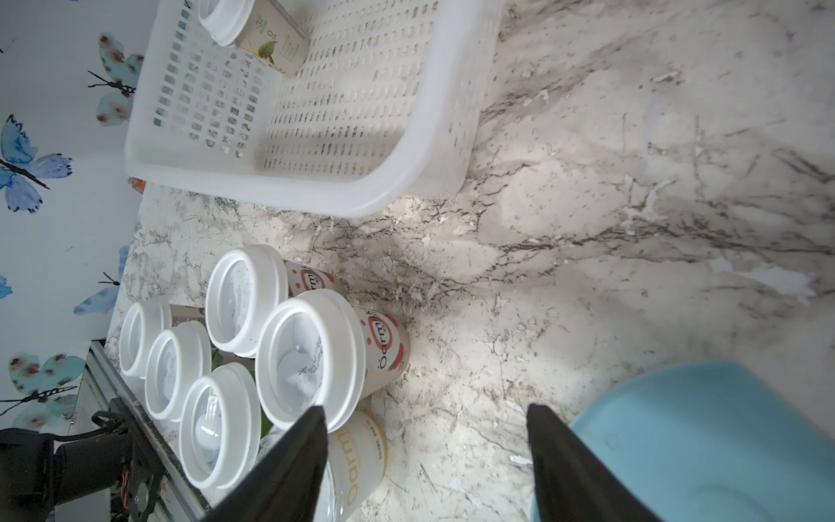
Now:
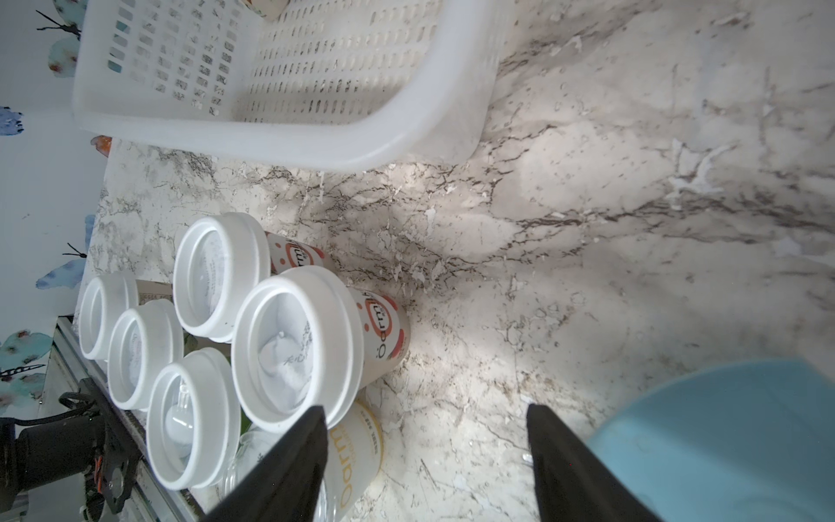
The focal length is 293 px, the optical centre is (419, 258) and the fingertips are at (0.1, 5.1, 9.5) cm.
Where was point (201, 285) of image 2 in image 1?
[229, 307]
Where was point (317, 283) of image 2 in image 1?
[327, 304]
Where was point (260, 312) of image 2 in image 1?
[279, 330]
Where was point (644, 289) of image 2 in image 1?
[607, 303]
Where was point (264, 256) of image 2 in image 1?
[283, 282]
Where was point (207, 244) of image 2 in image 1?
[235, 272]
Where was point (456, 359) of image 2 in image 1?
[450, 370]
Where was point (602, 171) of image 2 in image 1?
[569, 202]
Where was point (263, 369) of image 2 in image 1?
[282, 379]
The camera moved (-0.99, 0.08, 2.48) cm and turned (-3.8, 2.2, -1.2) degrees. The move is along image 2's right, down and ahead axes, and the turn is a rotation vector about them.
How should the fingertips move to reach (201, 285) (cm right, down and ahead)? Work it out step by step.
Same point in image 1: (229, 307)
Lens distortion: small
Corrected for the turn = (229, 307) rotated by (3.8, -2.2, 1.2) degrees = (214, 284)
Disparity in x = 214 - 201 = 13 px
Pixels from centre = 214 - 419 = -205 px
Depth = (focal length * move right - pixels from centre * move ahead) / disparity = (293 * (-0.99) - (-205) * 2.48) / 13 = (-290.07 - (-508.4)) / 13 = 218.33 / 13 = 16.8 cm
Right of the camera = (x - centre x) * depth / focal length = (201 - 419) * 16.8 / 293 = -12.5 cm
Down from the camera = (y - centre y) * depth / focal length = (285 - 258) * 16.8 / 293 = 1.5 cm
From the fingertips = (right, down, depth) - fingertips = (-12.5, 1.5, 16.8) - (0.1, 5.1, 9.5) = (-12.6, -3.6, 7.3) cm
Between the fingers? no
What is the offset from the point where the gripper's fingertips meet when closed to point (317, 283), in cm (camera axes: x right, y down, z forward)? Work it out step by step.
Same point in image 1: (327, 304)
Lens distortion: small
Corrected for the turn = (327, 304) rotated by (3.8, -2.2, 1.2) degrees = (315, 283)
Disparity in x = 315 - 317 = -2 px, too small to triangulate
Estimated depth ≈ 12.9 cm
Right of the camera = (x - centre x) * depth / focal length = (317 - 419) * 12.9 / 293 = -4.5 cm
Down from the camera = (y - centre y) * depth / focal length = (283 - 258) * 12.9 / 293 = 1.1 cm
From the fingertips = (right, down, depth) - fingertips = (-4.5, 1.1, 12.9) - (0.1, 5.1, 9.5) = (-4.6, -4.0, 3.4) cm
Between the fingers? no
